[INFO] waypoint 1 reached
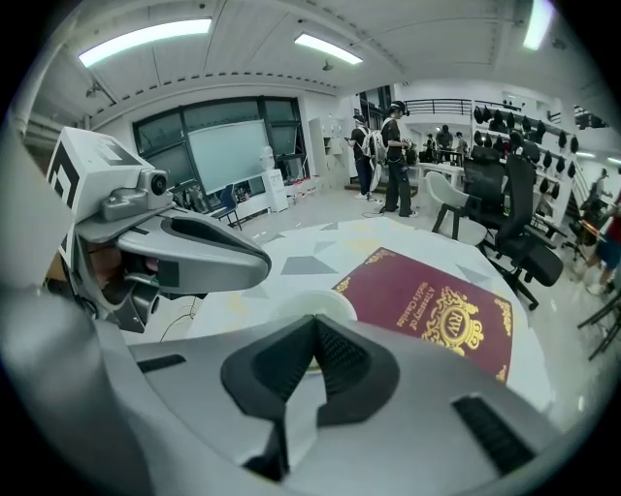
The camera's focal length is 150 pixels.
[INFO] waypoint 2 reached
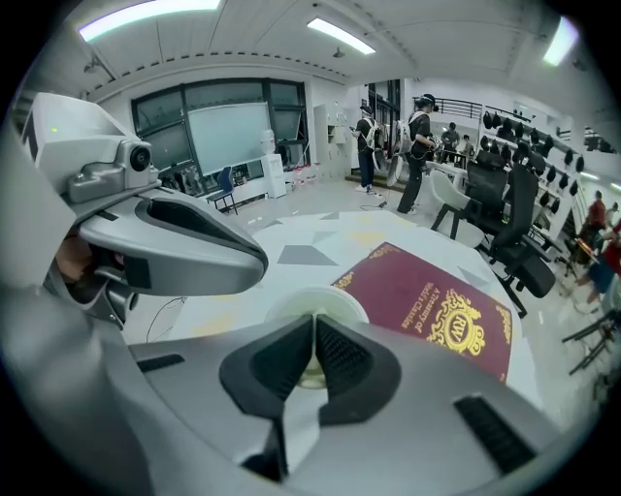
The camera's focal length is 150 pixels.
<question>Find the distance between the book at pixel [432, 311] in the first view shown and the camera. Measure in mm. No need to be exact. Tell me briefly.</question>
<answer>Roughly 129 millimetres from the viewpoint.</answer>
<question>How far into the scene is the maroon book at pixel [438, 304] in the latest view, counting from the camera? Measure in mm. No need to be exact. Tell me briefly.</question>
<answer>It's about 130 millimetres away.</answer>
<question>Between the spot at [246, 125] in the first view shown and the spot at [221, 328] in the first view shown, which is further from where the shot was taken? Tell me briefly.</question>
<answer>The spot at [246, 125] in the first view shown is more distant.</answer>
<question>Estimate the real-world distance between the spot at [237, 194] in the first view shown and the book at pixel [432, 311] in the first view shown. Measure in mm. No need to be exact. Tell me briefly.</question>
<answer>I get 3426 millimetres.</answer>
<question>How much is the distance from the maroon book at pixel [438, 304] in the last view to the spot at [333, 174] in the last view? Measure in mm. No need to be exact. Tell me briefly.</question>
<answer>Just about 3715 millimetres.</answer>
